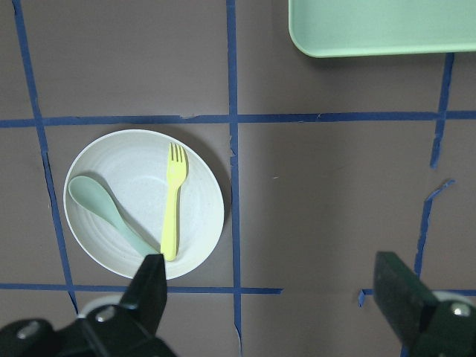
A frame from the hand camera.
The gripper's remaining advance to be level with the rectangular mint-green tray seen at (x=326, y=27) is 0.249 meters.
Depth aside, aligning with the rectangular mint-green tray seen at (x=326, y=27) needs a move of 0.070 meters to the right and 0.150 meters up.
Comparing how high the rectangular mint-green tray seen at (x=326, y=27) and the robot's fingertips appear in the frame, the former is higher.
